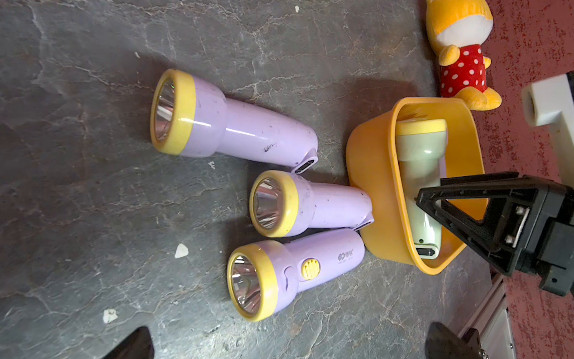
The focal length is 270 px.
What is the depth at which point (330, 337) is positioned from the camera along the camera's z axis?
0.254m

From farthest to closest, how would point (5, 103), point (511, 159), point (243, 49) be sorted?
1. point (511, 159)
2. point (243, 49)
3. point (5, 103)

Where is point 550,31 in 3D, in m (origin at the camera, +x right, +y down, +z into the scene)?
(0.485, -0.254, 0.502)

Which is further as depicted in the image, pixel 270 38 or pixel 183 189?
pixel 270 38

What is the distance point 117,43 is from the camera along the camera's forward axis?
0.171 metres

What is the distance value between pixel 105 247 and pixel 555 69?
2.380 feet

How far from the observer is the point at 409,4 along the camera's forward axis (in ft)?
1.495

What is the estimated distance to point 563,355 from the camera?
539 mm

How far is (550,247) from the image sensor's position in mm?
182

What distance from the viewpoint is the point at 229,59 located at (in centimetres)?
22.2

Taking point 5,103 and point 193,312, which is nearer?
point 5,103

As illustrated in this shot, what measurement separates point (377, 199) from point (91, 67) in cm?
23.6

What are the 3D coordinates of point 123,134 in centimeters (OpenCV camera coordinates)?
(-9.9, -2.5, 16.7)

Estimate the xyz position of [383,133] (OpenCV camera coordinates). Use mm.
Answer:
(89, -39, 251)

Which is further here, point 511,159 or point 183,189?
point 511,159

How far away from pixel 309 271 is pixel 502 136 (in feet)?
1.960

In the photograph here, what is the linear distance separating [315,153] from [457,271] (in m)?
0.387

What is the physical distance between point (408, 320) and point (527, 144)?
1.469 ft

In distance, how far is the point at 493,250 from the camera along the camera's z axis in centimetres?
20.4

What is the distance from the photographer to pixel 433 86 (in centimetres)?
47.9

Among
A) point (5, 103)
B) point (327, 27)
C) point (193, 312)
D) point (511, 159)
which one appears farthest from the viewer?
point (511, 159)

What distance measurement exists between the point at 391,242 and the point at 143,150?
22.2 cm

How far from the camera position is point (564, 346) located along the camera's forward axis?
537mm
